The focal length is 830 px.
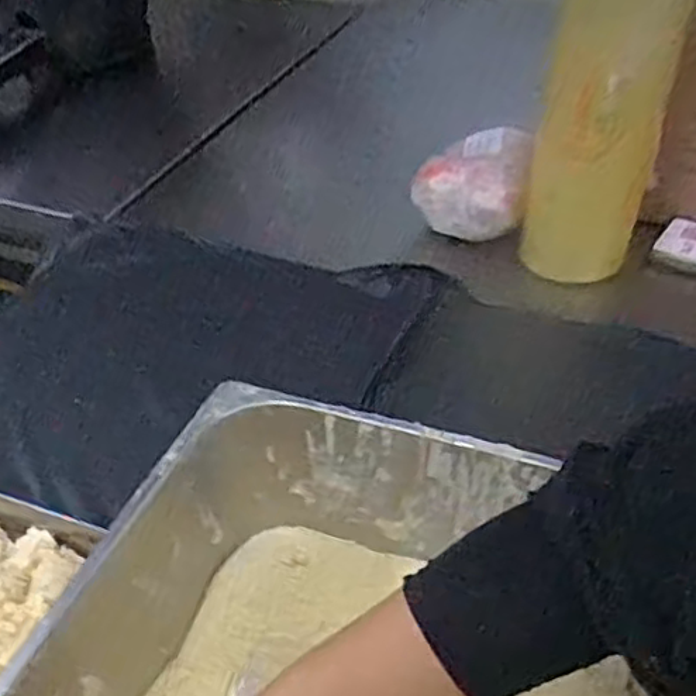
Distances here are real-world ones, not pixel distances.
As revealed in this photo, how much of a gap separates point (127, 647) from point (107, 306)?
0.695 m

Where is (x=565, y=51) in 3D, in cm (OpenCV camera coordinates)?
(18.9, -25.6, 82.6)

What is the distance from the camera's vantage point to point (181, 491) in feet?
1.711

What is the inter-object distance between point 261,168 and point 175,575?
41.01 inches

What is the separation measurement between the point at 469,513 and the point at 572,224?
19.53 inches

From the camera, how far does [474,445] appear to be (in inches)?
20.52

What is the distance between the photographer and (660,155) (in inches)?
37.42

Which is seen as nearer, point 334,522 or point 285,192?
point 334,522

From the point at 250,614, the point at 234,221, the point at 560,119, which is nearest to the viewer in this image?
the point at 250,614

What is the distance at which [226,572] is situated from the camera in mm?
583

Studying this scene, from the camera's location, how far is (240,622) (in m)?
0.567

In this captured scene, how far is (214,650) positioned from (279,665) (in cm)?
4.7

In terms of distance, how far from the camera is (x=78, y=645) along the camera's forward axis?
1.427ft

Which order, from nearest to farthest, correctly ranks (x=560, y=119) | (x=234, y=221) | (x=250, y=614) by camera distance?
(x=250, y=614) < (x=560, y=119) < (x=234, y=221)

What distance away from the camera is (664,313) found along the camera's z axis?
0.916 m

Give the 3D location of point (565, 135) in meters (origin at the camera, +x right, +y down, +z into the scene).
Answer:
(0.206, -0.197, 0.885)

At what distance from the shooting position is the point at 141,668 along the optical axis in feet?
1.628

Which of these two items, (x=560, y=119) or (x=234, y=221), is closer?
(x=560, y=119)

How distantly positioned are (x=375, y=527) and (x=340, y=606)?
0.064m

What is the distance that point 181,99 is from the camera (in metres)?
1.557

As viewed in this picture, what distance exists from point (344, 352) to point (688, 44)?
42.9 centimetres

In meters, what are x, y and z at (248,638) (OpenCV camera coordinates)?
(-0.071, 0.208, 0.561)
